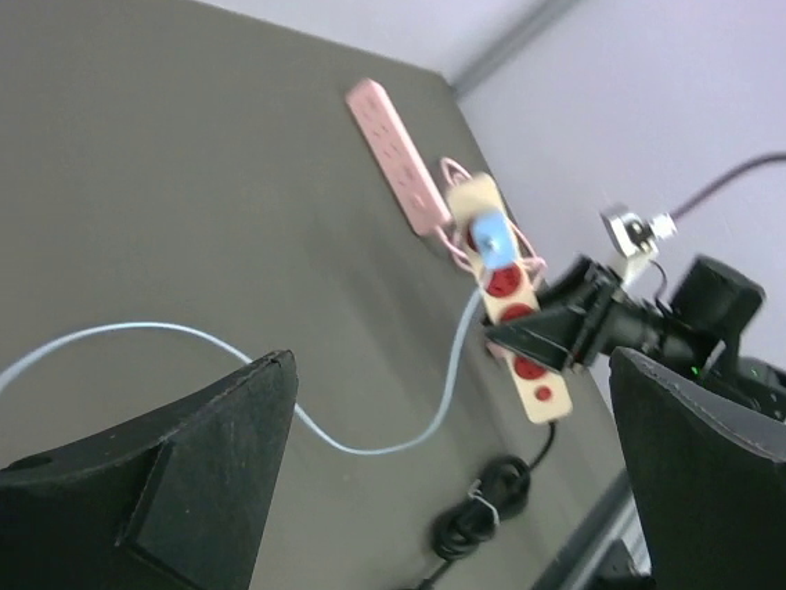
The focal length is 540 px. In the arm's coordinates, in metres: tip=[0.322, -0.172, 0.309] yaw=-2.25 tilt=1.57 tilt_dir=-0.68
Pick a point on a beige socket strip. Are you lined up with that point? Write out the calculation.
Beige socket strip: at (540, 391)
Going straight down, the gripper lands at: (109, 554)
Error right in the image ≈ 0.298 m
Error up in the image ≈ 0.184 m
Image right, in the arm's axes = (cos(yaw), sin(yaw)) = (cos(-2.25), sin(-2.25)) = (-0.628, -0.778)
Image up, in the arm's axes = (-sin(yaw), cos(yaw)) = (0.778, -0.628)
Move = error right · image right + error up · image up = 0.298 · (-0.628, -0.778) + 0.184 · (0.778, -0.628) = (-0.044, -0.347) m
New position = tip + move = (0.322, -0.172) + (-0.044, -0.347) = (0.278, -0.519) m
Length of the move = √((-0.044)² + (-0.347)²) = 0.350 m
Lined up (within 0.02 m)? 0.350 ≥ 0.02, so no
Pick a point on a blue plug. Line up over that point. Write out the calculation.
Blue plug: at (494, 244)
Going straight down, the gripper lands at: (109, 554)
Error right in the image ≈ 0.157 m
Error up in the image ≈ 0.235 m
Image right, in the arm's axes = (cos(yaw), sin(yaw)) = (cos(-2.25), sin(-2.25)) = (-0.628, -0.778)
Image up, in the arm's axes = (-sin(yaw), cos(yaw)) = (0.778, -0.628)
Move = error right · image right + error up · image up = 0.157 · (-0.628, -0.778) + 0.235 · (0.778, -0.628) = (0.084, -0.270) m
New position = tip + move = (0.322, -0.172) + (0.084, -0.270) = (0.406, -0.442) m
Length of the move = √(0.084² + (-0.270)²) = 0.283 m
Lined up to begin with (within 0.02 m)? 0.283 ≥ 0.02, so no
